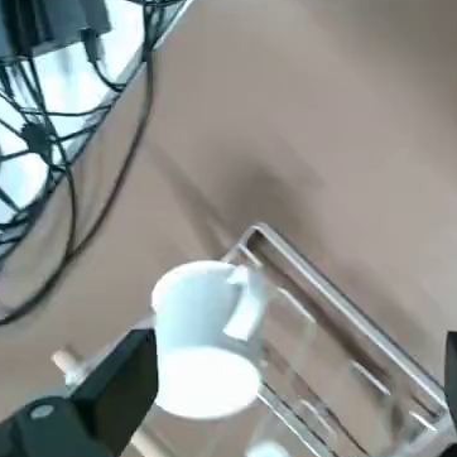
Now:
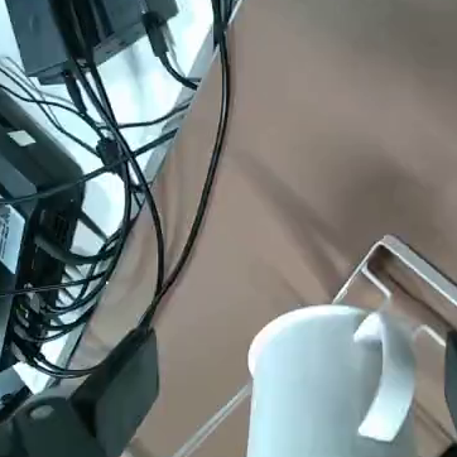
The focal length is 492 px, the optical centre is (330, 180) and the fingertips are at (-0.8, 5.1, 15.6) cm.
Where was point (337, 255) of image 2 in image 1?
[224, 235]
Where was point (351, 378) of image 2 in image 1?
[222, 303]
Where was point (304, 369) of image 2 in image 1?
[193, 296]
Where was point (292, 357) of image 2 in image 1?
[185, 290]
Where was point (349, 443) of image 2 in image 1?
[217, 337]
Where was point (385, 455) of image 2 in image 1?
[237, 344]
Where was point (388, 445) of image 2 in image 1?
[239, 339]
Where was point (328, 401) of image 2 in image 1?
[206, 314]
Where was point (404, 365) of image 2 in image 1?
[257, 297]
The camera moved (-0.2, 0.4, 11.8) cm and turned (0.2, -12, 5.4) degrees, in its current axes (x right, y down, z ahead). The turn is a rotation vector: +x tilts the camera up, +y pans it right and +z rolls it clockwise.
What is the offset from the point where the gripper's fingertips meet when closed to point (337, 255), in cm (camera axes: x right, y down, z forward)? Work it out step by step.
In image 1: (224, 235)
Lens distortion: small
With the camera's turn undone = (224, 235) rotated by (-0.2, 12, -5.4) degrees = (334, 240)
Shift in y = 240 - 255 = -15 px
Pixels from centre = 240 - 180 = 60 px
Depth = (focal length × move down - pixels from centre × move ahead) / shift = (492 × 0.4 - 60 × 11.8) / (-15) = (196.8 - 708) / (-15) = -511.2 / (-15) = 34.1 cm
Right of the camera = (x - centre x) × depth / focal length = (337 - 330) × 34.1 / 492 = 0.5 cm
Down from the camera = (y - centre y) × depth / focal length = (255 - 180) × 34.1 / 492 = 5.2 cm
From the fingertips = (right, down, depth) - fingertips = (0.5, 5.2, 34.1) - (-0.8, 5.1, 15.6) = (1.3, 0.1, 18.5) cm
Between the fingers? no
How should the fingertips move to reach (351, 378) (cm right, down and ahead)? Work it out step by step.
In image 1: (222, 303)
Lens distortion: small
With the camera's turn undone = (222, 303) rotated by (-0.2, 12, -5.4) degrees = (338, 307)
Shift in y = 307 - 378 = -71 px
Pixels from centre = 307 - 180 = 127 px
Depth = (focal length × move down - pixels from centre × move ahead) / shift = (492 × 0.4 - 127 × 11.8) / (-71) = (196.8 - 1498.6) / (-71) = -1301.8 / (-71) = 18.3 cm
Right of the camera = (x - centre x) × depth / focal length = (351 - 330) × 18.3 / 492 = 0.8 cm
Down from the camera = (y - centre y) × depth / focal length = (378 - 180) × 18.3 / 492 = 7.4 cm
From the fingertips = (right, down, depth) - fingertips = (0.8, 7.4, 18.3) - (-0.8, 5.1, 15.6) = (1.6, 2.3, 2.7) cm
Between the fingers? no
